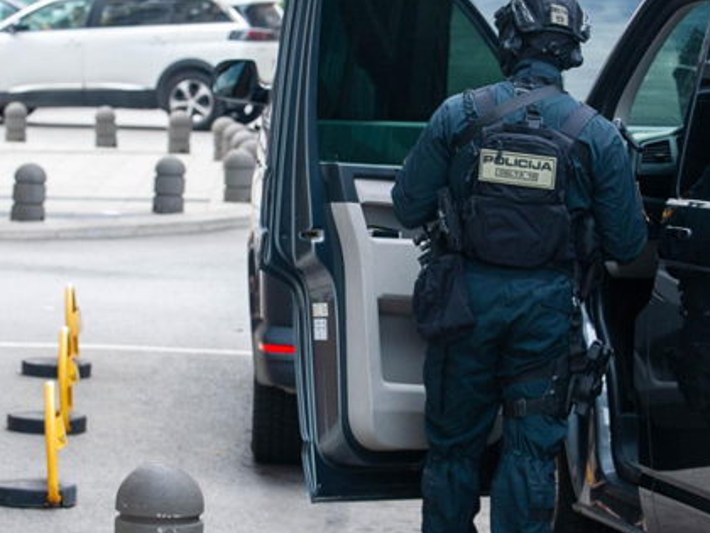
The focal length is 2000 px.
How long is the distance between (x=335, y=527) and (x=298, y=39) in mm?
1994

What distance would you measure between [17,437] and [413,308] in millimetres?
3444

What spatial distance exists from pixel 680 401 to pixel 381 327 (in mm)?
1118

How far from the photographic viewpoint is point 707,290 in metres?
5.30

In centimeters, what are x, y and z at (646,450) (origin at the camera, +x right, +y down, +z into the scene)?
(83, 53, 574)

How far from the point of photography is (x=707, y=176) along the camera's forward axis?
5453mm

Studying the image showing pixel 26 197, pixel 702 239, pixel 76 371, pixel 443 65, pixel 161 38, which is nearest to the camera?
pixel 702 239

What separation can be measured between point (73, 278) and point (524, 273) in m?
8.38

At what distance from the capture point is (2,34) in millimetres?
26534

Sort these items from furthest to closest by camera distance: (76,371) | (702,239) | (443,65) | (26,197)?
(26,197)
(76,371)
(443,65)
(702,239)

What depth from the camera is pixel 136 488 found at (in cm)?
553

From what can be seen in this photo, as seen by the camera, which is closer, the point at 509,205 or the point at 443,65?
the point at 509,205

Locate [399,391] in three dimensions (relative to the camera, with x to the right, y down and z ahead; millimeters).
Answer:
(137, 384, 6148)

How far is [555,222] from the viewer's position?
5469 mm

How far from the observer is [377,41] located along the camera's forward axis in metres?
6.93

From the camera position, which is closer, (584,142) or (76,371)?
(584,142)

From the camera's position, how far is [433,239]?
5652mm

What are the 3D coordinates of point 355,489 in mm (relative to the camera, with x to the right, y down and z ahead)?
(2, 689, 6195)

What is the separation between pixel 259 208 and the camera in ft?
23.6

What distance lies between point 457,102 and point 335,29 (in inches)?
49.7

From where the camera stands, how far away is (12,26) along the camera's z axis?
26.5 metres

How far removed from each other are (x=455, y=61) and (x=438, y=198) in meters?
1.47

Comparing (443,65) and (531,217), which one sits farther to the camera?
(443,65)
